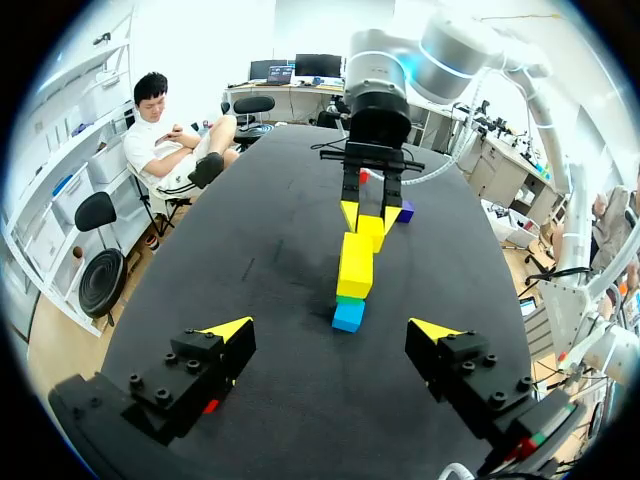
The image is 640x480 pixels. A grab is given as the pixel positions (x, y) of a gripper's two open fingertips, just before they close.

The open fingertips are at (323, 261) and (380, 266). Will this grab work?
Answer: Yes

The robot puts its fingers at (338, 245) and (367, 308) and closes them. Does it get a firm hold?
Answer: Yes

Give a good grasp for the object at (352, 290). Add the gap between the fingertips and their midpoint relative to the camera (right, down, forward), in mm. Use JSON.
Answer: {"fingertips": [[328, 269], [375, 277]], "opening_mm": 53, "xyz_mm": [25, 32, 231]}

